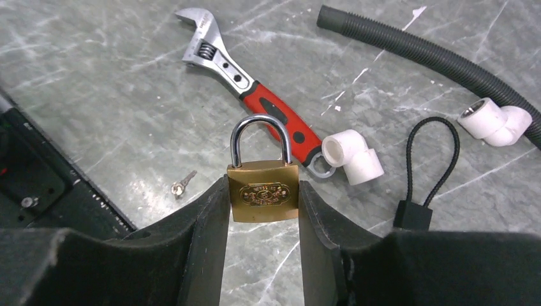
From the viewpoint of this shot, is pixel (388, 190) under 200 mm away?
nope
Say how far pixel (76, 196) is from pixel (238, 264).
The straight-line distance between pixel (76, 196) and pixel (238, 264) is 194 mm.
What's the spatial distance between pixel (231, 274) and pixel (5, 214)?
Straight-line distance, pixel (231, 274) to pixel (5, 214): 247 mm.
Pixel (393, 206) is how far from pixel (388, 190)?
A straight line from pixel (388, 190) to pixel (393, 206) would be 19 mm long.
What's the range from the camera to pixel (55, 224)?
The distance from the camera to pixel (55, 224) is 297 mm.
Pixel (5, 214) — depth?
The estimated depth of pixel (5, 214) from the camera is 290 mm.
